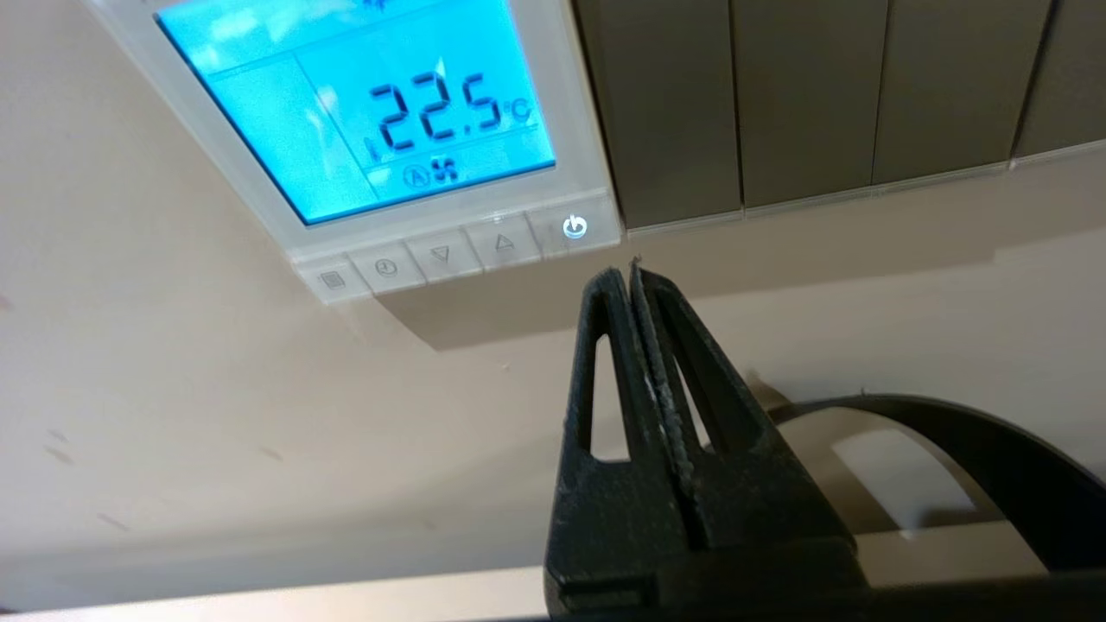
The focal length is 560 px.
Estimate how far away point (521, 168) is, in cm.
12.4
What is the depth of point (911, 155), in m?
0.12
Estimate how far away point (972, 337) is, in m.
0.19
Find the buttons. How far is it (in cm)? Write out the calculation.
Pixel: (448, 253)
Opposite edges: (415, 262), (473, 249)
Span in pixels = sqrt((473 - 415)**2 + (262 - 249)**2) = 59 px
True span ~ 1.5 cm
Distance = focal length * true span / span in pixels = 560 * 1.5 / 59 = 14.2 cm
